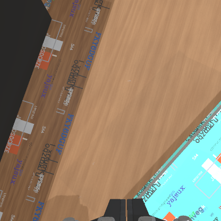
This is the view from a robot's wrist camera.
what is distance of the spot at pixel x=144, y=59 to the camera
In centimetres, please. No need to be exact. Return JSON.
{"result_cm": 25}
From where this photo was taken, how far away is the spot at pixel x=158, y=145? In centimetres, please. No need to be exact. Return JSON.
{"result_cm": 24}
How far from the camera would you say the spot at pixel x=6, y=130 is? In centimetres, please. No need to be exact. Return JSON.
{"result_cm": 103}
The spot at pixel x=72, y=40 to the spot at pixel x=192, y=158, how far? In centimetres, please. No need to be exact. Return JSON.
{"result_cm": 96}
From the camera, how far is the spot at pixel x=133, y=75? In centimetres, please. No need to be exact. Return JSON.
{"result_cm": 24}
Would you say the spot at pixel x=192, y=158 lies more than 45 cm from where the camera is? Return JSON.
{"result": false}
